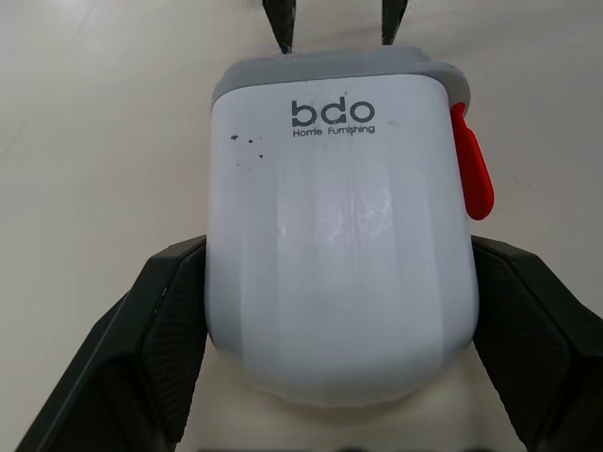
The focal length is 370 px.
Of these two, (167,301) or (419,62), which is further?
(419,62)

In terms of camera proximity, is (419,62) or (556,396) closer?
(556,396)

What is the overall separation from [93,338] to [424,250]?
62 mm

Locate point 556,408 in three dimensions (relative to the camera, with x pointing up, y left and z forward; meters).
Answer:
(-0.031, -0.042, 0.061)

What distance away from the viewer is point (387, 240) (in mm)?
75

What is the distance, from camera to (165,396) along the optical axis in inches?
2.57

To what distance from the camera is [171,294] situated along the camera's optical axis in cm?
7.0

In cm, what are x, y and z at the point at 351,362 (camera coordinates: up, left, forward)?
(-2.6, -0.9, 6.9)

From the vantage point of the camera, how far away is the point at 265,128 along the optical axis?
0.286ft

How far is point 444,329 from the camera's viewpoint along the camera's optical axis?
70 mm

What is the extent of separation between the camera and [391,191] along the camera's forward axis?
7.9cm

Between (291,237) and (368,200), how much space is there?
0.060ft

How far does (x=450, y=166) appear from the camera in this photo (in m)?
0.085

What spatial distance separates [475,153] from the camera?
0.316ft

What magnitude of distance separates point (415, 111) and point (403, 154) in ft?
0.041

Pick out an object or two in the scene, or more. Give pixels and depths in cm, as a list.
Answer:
- soap case (339, 236): 7.6 cm

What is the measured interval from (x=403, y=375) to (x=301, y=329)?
0.069ft
